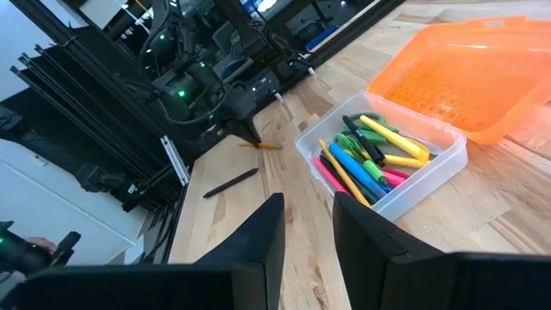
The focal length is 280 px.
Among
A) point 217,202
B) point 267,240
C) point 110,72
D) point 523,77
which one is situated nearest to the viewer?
point 267,240

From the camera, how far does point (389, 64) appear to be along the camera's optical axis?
425mm

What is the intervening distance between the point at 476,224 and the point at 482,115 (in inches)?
5.07

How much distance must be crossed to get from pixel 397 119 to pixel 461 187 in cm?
12.4

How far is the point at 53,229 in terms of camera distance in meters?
2.782

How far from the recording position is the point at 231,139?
2.433 feet

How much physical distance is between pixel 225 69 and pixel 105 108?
2.233 m

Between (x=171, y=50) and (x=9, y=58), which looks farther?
(x=9, y=58)

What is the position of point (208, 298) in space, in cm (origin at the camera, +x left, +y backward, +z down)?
(0.9, -3.6, 1.8)

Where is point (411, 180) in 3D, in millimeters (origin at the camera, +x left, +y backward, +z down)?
(-119, -254, 23)

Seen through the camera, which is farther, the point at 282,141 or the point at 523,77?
the point at 282,141

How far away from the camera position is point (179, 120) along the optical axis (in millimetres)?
483

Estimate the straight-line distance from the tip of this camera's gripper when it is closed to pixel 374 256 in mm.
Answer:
46

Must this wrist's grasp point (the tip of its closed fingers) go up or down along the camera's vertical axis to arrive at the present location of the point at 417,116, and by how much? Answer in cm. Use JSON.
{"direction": "up", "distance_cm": 6.1}

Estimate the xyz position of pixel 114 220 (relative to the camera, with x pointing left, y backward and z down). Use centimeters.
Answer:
(183.1, -302.9, 71.3)

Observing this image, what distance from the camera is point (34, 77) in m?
2.528

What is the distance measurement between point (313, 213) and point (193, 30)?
375 mm

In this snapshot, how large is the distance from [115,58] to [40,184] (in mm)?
1474

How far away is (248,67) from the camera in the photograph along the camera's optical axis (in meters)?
1.055

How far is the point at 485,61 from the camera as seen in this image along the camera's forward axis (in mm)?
331

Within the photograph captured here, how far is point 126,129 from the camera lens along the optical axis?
2.842 meters

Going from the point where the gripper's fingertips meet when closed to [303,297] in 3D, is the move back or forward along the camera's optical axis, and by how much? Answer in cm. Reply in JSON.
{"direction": "forward", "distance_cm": 16.8}

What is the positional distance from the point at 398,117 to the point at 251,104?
262 mm

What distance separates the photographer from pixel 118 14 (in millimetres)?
3481

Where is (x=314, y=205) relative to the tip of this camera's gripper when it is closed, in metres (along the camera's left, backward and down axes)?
(-0.033, -0.255, 0.046)

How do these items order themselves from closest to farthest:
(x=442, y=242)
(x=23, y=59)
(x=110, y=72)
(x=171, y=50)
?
(x=442, y=242) < (x=171, y=50) < (x=110, y=72) < (x=23, y=59)

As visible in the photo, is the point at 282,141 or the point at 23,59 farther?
the point at 23,59
